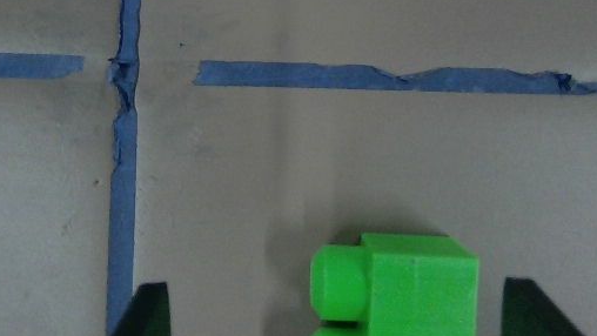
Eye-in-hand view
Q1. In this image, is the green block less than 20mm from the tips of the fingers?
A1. no

